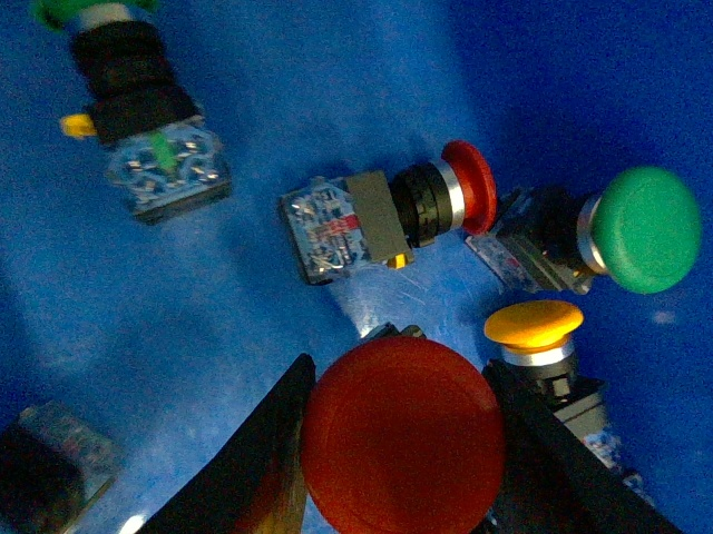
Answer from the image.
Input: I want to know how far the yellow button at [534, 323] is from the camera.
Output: 0.170 metres.
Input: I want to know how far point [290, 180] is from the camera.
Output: 0.175 metres.
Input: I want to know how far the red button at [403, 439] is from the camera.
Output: 0.079 metres.
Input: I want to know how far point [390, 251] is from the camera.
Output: 0.153 metres.
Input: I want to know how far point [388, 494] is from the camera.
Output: 0.078 metres.
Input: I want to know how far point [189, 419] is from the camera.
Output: 0.160 metres.
